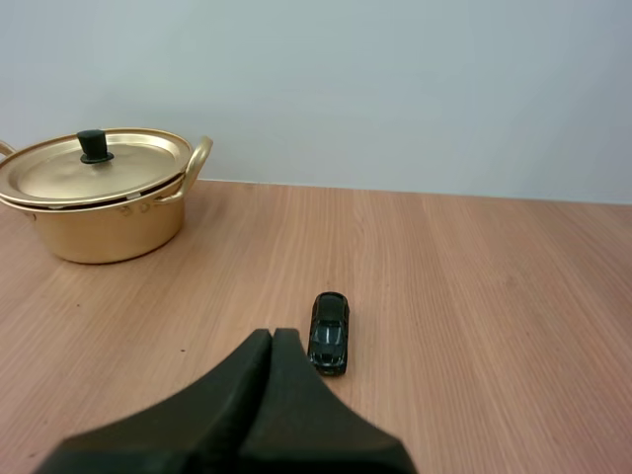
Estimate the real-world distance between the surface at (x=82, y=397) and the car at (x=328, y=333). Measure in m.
0.159
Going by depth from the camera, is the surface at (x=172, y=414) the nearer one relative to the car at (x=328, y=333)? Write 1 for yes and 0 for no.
1
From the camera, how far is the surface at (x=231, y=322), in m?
0.291
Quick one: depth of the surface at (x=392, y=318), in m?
0.300
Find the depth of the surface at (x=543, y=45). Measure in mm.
380
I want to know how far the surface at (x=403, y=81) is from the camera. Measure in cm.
40.9
